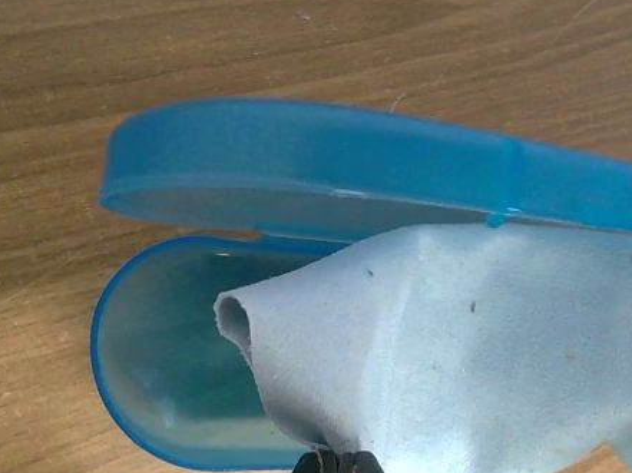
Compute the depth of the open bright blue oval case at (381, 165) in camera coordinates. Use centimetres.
I'd say 8.2 centimetres.
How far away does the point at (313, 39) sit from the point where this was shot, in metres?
It's 0.156 metres away.
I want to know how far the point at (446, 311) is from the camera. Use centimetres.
Depth: 10.4 centimetres.
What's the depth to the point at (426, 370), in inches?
4.1 inches, roughly.
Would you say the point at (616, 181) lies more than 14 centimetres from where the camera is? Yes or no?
no
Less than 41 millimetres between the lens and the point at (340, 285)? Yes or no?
no
